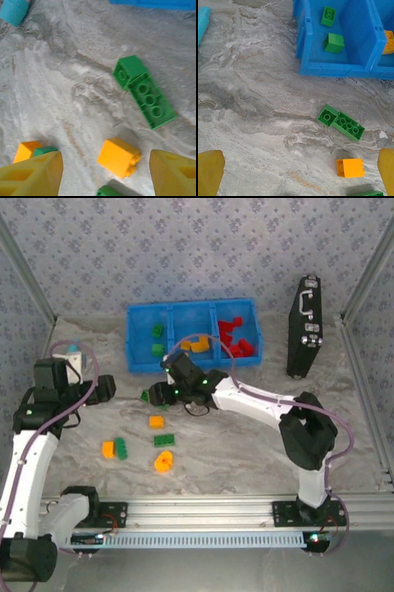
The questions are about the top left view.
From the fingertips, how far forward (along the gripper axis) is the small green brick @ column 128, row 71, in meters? 0.12 meters
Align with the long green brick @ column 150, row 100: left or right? right
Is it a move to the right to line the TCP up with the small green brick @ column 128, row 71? yes
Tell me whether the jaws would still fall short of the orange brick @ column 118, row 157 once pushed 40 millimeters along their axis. yes
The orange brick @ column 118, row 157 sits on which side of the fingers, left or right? right
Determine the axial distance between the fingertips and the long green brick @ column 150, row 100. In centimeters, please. 10 centimeters
